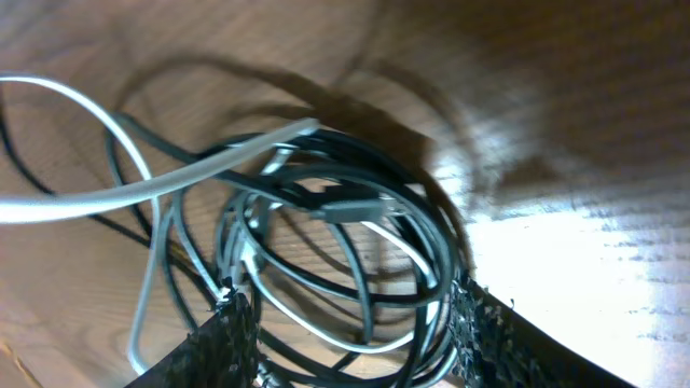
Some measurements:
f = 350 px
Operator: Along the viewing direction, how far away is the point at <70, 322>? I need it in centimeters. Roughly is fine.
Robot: 41 cm
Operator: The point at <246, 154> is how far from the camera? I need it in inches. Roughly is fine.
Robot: 5 in
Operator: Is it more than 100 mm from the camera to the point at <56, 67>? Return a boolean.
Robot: true
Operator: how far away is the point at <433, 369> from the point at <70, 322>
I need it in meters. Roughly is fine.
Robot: 0.46 m
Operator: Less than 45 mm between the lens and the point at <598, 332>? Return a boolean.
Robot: false
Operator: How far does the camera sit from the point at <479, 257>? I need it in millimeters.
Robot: 118 mm
